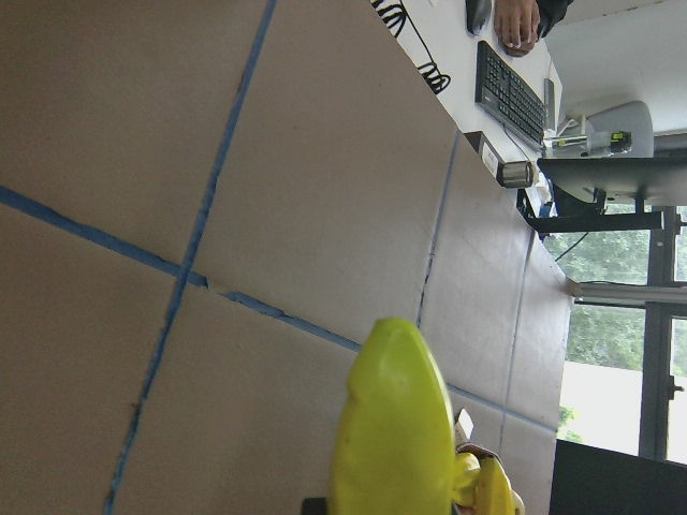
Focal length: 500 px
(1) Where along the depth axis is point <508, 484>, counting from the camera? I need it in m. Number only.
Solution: 0.737
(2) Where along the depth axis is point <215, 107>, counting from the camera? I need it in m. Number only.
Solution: 0.441
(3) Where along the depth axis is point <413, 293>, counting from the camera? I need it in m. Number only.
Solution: 0.721
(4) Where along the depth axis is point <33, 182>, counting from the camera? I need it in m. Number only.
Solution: 0.329
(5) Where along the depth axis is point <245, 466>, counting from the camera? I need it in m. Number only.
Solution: 0.478
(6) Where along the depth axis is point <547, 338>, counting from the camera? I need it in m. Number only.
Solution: 1.239
